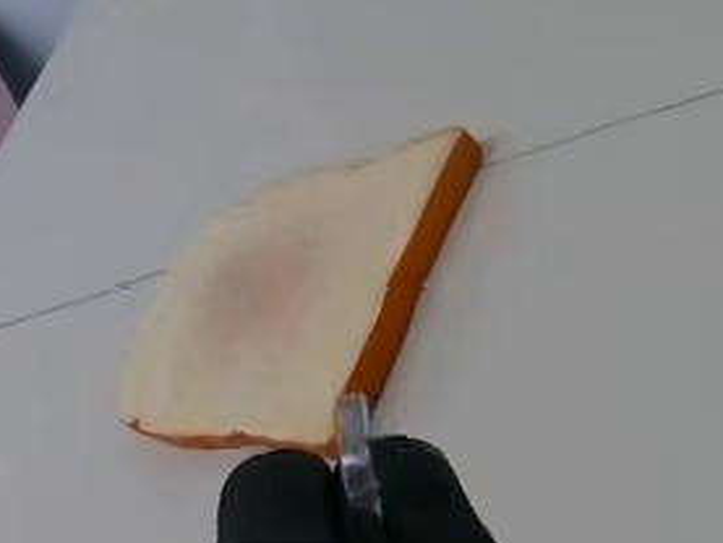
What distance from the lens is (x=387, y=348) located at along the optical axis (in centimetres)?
29.8

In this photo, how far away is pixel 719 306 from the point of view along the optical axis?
0.235 meters

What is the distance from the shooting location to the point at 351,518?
8.3 cm

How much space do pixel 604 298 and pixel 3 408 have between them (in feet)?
1.040

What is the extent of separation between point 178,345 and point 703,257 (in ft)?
0.617

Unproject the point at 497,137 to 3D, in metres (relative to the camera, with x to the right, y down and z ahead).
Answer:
(0.041, -0.040, 0.334)

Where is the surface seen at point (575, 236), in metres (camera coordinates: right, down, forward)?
(0.055, -0.008, 0.280)

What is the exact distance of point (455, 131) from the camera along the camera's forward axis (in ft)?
1.079

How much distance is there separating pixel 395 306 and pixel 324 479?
21.5 centimetres

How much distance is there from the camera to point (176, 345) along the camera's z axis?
0.367 metres

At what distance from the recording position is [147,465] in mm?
352

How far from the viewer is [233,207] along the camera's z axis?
1.417ft

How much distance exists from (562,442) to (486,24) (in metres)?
0.189

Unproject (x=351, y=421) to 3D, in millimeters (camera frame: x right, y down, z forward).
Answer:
(-1, 14, 96)

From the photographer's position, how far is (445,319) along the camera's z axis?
294 millimetres

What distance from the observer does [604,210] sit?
27.9 cm

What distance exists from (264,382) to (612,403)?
0.115m
